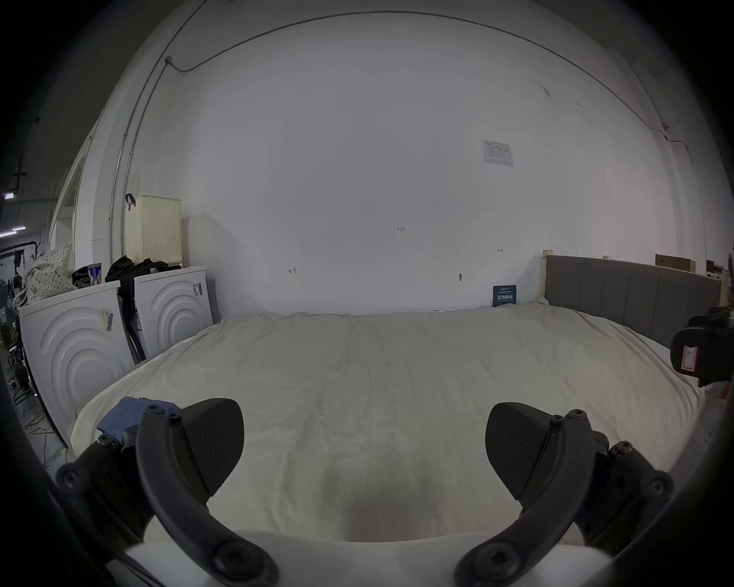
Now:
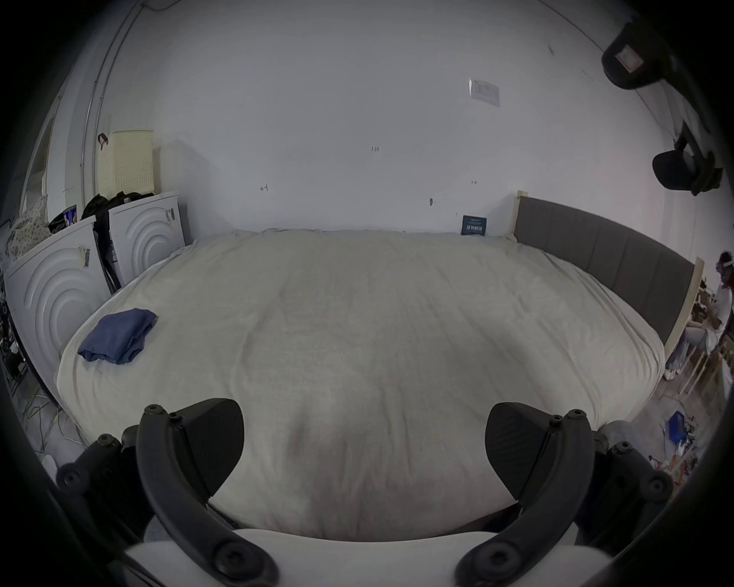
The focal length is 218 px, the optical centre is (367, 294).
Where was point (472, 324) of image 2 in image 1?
hidden
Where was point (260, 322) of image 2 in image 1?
[298, 439]
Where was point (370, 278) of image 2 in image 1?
[411, 380]
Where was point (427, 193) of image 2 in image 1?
[455, 269]
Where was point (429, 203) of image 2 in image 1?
[458, 279]
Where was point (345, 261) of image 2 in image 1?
[381, 358]
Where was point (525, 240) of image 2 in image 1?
[557, 302]
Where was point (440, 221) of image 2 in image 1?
[470, 295]
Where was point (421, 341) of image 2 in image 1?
[473, 456]
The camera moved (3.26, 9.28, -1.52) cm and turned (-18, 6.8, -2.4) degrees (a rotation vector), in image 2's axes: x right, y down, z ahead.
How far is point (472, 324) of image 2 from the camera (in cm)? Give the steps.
Same point in image 1: hidden, so can't triangulate
Estimated depth ≈ 41.7 cm
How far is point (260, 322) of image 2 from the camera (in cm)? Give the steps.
Same point in image 1: (298, 439)
Lens distortion: too large to triangulate
Estimated depth ≈ 39.1 cm
